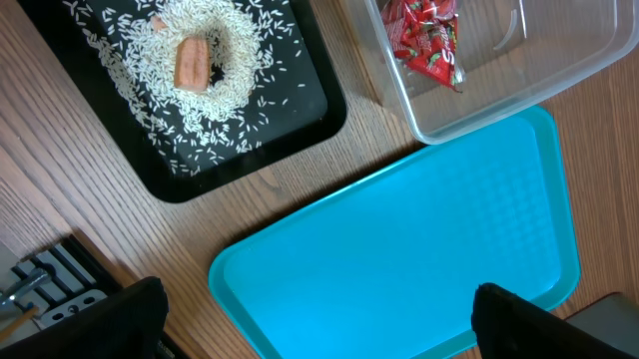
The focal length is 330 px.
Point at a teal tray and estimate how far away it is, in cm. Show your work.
Location: (346, 284)
Edge pixels: (250, 341), (566, 191)
Apparent size = √((566 − 250)² + (341 − 191)²) = 350 px
Physical size ≈ 41.4 cm
Distance = focal length × physical size / apparent size = 330 × 41.4 / 350 = 39.0 cm
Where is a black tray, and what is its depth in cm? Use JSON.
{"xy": [292, 135], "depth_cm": 31.5}
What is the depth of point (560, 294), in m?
0.44
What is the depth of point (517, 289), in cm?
43.9
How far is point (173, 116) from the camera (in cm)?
29.1
